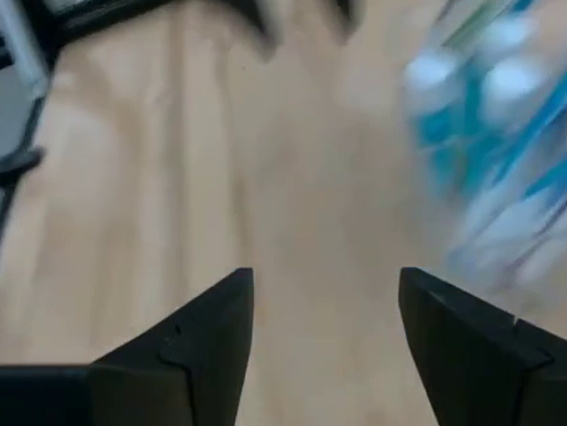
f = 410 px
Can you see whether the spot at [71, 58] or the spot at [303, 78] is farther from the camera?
spot at [71, 58]

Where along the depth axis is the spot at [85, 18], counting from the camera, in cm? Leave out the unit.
54.9

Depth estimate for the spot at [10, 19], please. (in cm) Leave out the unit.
49.0

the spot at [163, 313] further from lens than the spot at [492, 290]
Yep

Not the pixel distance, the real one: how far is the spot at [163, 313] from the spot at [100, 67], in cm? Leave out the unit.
36.2

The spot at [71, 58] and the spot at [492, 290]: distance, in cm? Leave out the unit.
56.2

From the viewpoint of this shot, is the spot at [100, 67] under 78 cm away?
Yep

